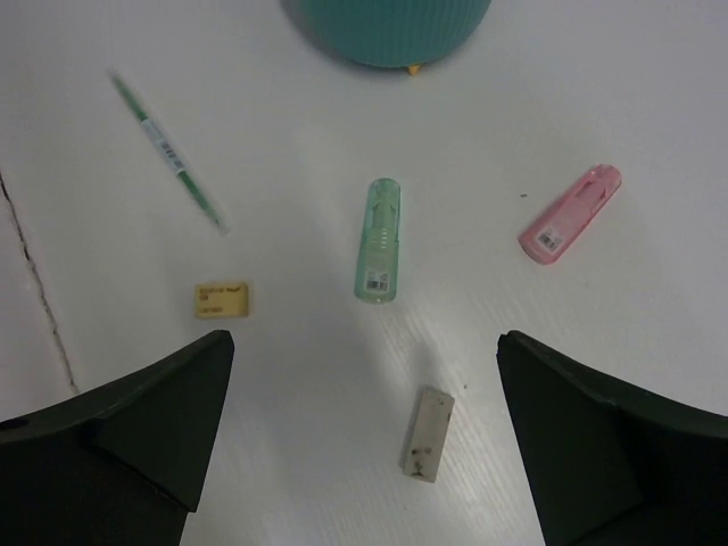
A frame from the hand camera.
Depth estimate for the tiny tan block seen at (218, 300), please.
0.291m
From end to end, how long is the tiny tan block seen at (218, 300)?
0.035m
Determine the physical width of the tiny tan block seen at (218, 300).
0.022m
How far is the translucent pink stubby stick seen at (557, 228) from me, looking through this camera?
0.296m
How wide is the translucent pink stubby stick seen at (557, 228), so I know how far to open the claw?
0.025m
